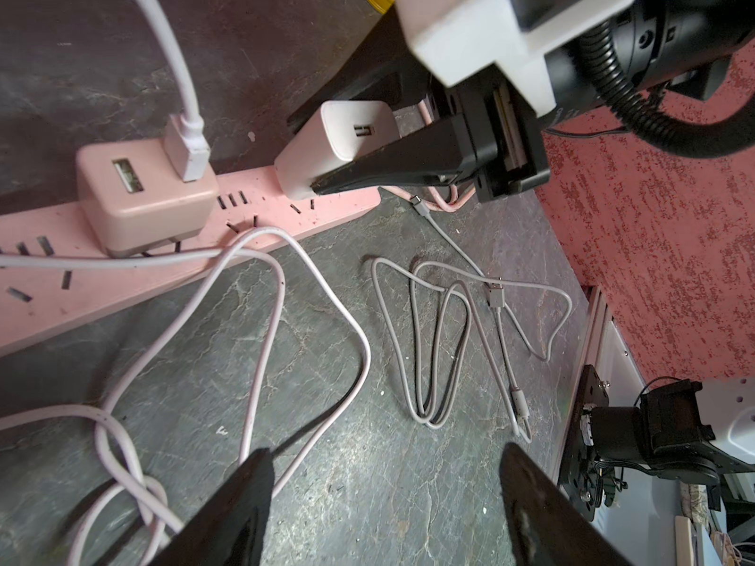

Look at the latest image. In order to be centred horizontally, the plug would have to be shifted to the right.
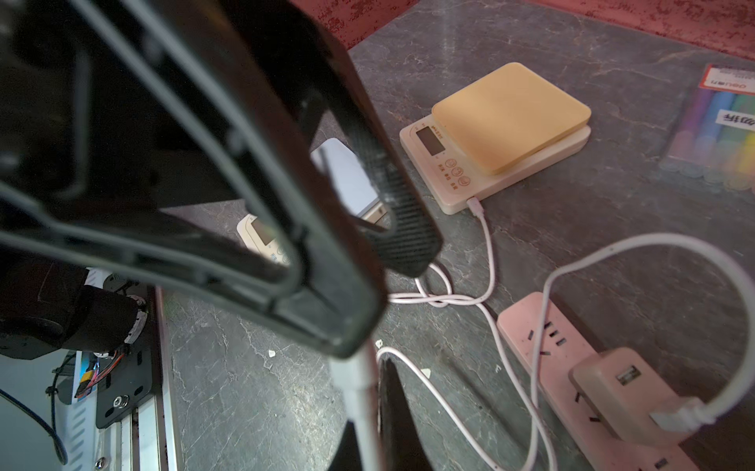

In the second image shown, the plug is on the right.
